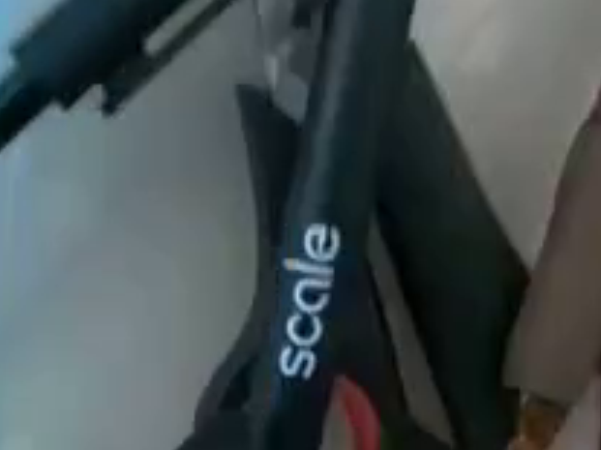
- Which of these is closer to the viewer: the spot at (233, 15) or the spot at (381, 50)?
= spot at (381, 50)
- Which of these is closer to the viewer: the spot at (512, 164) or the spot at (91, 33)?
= spot at (91, 33)
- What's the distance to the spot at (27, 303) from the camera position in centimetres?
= 13.6
